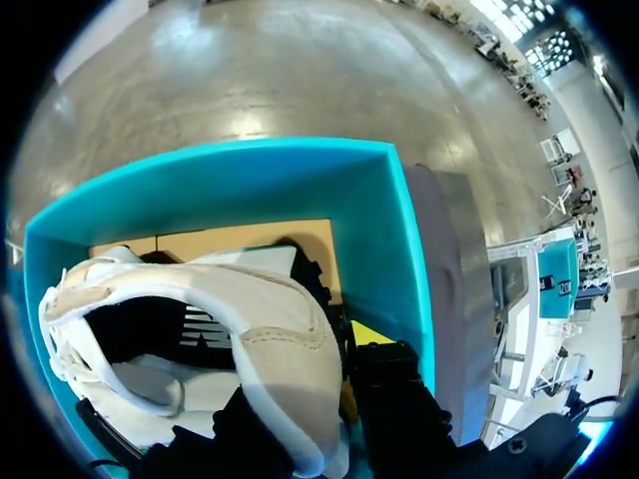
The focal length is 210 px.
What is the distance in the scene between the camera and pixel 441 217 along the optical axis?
1.019ft

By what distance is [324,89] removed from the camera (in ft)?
4.191

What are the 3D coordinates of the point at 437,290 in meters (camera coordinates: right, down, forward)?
(0.157, 0.069, 0.285)

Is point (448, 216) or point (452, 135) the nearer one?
point (448, 216)

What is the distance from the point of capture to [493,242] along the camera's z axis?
159.6 cm

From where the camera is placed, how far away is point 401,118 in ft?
4.796

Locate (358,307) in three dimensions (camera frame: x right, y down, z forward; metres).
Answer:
(0.024, 0.060, 0.196)

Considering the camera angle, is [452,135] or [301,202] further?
[452,135]

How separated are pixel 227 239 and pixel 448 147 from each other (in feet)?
6.693

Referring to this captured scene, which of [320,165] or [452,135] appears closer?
[320,165]

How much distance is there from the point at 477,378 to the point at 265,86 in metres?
1.831

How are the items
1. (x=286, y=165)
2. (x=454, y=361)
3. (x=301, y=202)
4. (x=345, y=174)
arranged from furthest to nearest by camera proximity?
1. (x=454, y=361)
2. (x=301, y=202)
3. (x=345, y=174)
4. (x=286, y=165)

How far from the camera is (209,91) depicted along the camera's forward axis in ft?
3.260

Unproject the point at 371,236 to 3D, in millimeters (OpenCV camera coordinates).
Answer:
(28, -7, 155)

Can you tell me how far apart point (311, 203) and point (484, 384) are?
1.724 ft

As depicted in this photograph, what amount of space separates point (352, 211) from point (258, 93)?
1481mm

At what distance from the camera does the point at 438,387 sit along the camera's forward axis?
0.262 meters

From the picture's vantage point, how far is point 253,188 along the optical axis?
13.7cm

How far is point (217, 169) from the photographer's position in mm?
101

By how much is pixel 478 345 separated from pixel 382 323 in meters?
0.317

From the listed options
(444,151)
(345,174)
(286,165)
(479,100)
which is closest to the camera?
(286,165)

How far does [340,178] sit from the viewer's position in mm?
148

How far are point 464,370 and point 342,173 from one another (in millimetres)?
399
